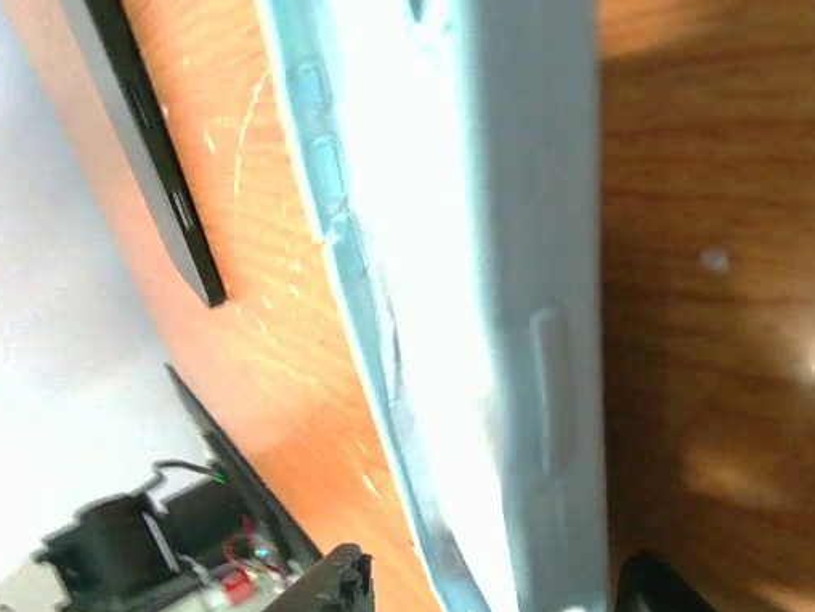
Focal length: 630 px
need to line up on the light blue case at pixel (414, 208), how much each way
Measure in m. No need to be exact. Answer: left: 0.01, then up: 0.05
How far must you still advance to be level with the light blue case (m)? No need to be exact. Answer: 0.02
